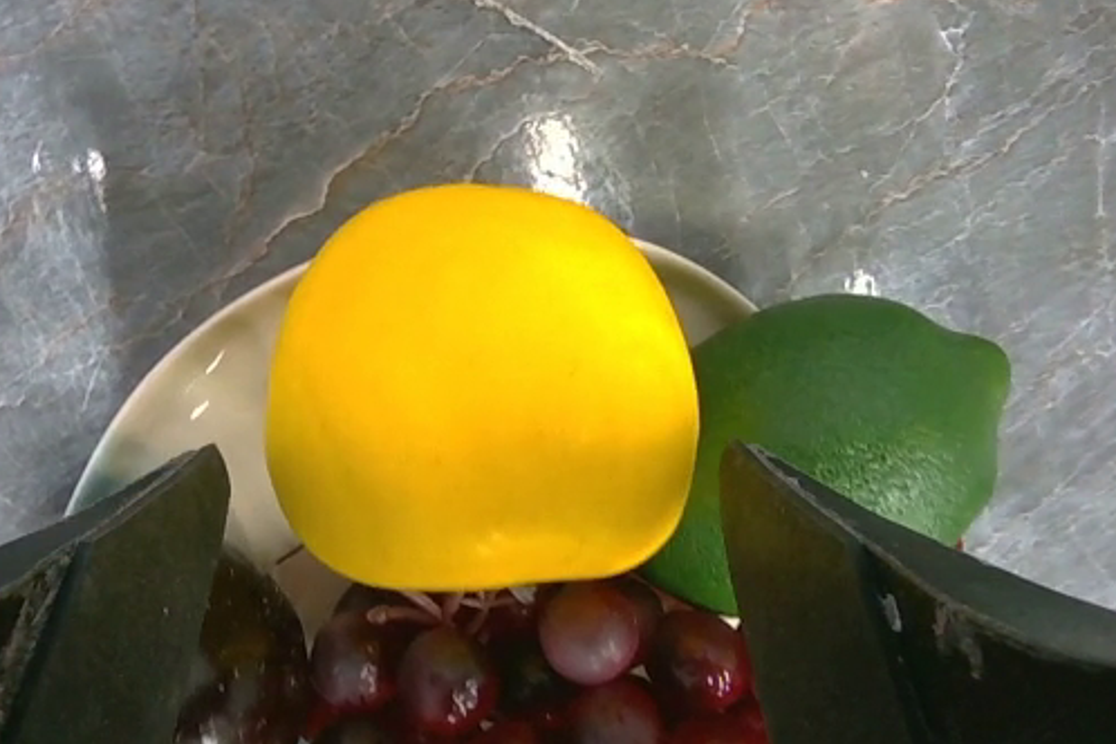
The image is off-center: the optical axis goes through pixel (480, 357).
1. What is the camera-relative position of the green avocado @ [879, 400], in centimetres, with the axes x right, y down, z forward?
[7.5, 0.8, 16.5]
